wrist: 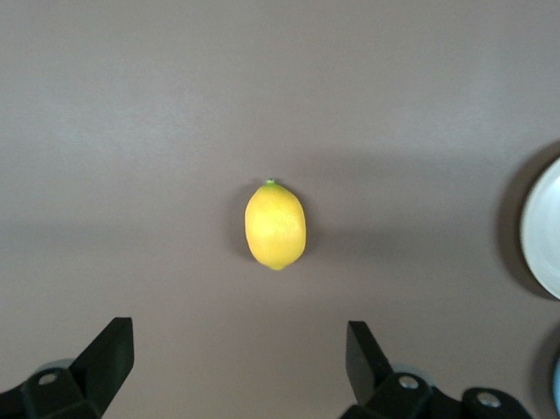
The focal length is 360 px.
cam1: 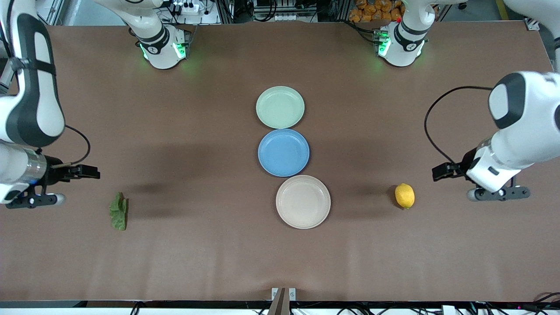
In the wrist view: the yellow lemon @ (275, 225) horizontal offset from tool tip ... right by 2.2 cm
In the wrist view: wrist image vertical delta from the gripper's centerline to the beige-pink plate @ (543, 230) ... up by 0.8 cm
